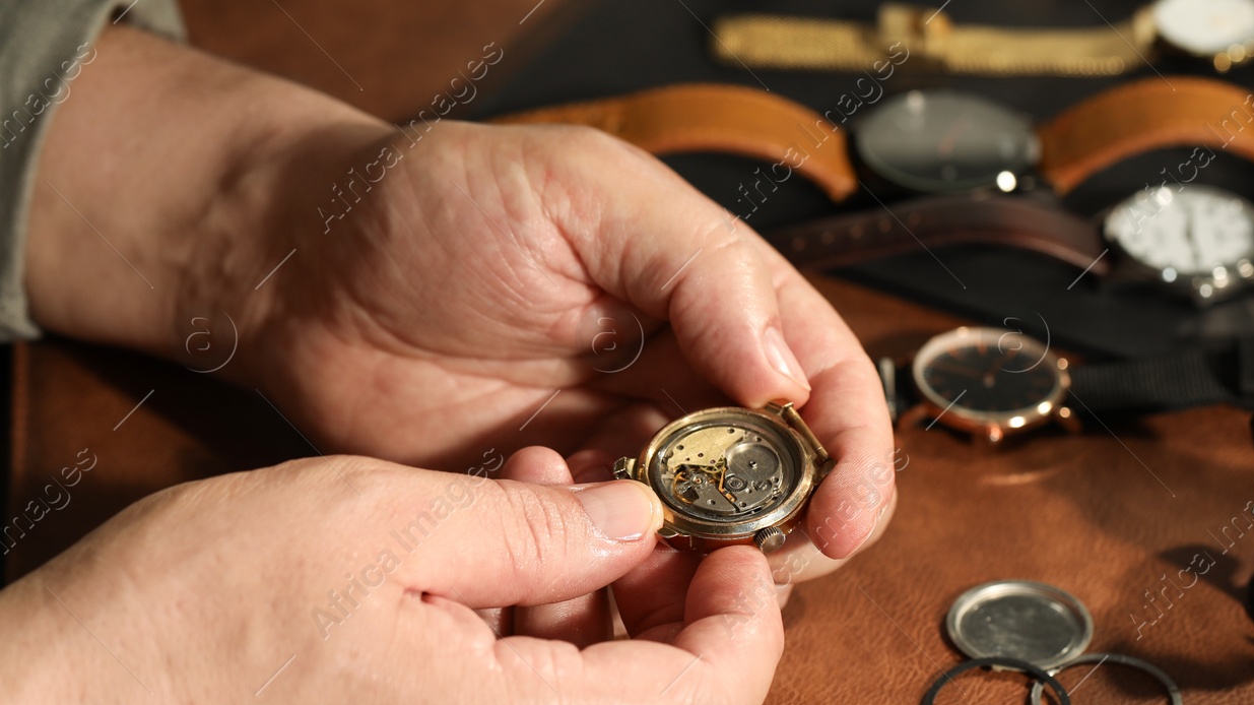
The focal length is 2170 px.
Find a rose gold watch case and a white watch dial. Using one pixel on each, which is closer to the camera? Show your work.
Rose gold watch case: pixel (751, 525), depth ≈ 39.9 cm
White watch dial: pixel (1190, 230), depth ≈ 51.4 cm
Comparison: 39.9 < 51.4
Closer to the camera: rose gold watch case
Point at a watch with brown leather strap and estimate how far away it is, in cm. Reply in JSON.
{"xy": [983, 135], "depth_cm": 54.8}
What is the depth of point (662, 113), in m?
0.54
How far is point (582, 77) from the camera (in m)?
0.60
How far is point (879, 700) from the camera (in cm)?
40.5
